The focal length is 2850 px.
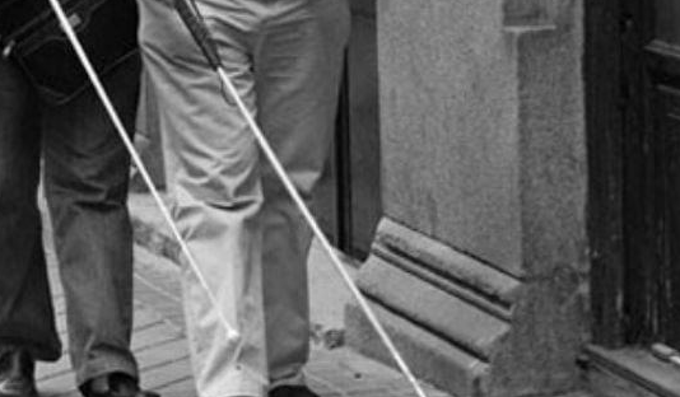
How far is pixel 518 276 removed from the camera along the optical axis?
7.13 meters

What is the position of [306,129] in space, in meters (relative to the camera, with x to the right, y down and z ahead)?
(-0.08, -0.16, 6.68)

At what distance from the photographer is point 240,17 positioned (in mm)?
6524

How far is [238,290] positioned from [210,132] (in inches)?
14.4

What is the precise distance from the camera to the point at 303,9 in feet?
21.7

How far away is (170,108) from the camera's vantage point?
6576 millimetres

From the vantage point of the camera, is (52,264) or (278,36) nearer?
(278,36)

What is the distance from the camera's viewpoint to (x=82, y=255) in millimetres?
6923

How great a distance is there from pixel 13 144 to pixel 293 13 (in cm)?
78

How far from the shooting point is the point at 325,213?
9055 millimetres

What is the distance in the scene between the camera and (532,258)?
711 cm

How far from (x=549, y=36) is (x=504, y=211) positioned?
0.46 m

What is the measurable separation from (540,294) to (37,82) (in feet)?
4.55

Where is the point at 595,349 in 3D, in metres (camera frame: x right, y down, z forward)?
(0.64, 0.38, 7.20)

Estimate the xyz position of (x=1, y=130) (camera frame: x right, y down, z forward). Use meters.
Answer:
(-0.81, -0.16, 6.80)

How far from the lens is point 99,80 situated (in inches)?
265

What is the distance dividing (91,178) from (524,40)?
1.11m

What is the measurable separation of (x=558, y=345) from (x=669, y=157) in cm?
60

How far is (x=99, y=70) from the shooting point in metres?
6.72

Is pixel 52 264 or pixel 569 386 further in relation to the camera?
pixel 52 264

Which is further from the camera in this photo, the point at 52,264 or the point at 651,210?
the point at 52,264
